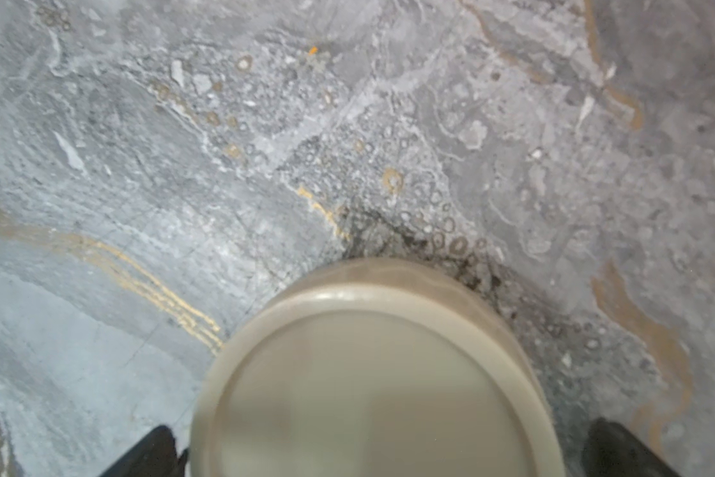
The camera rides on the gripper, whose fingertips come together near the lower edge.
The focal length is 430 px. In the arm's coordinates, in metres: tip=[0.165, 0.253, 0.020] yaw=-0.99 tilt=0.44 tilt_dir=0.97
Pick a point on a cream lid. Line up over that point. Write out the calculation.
Cream lid: at (377, 438)
Where the gripper would land: (393, 451)
Error right in the picture ≈ -0.001 m
Error up in the picture ≈ 0.010 m
Picture right, in the arm's axes = (cos(yaw), sin(yaw)) = (cos(-0.99), sin(-0.99)) = (0.549, -0.836)
Picture up, in the arm's axes = (-sin(yaw), cos(yaw)) = (0.836, 0.549)
Move = error right * picture right + error up * picture up = -0.001 * (0.549, -0.836) + 0.010 * (0.836, 0.549) = (0.008, 0.006) m
New position = tip + move = (0.165, 0.253) + (0.008, 0.006) = (0.173, 0.259) m
Distance to move = sqrt(0.008^2 + 0.006^2) = 0.010 m
Lined up already (within 0.02 m)? 0.010 < 0.02, so yes
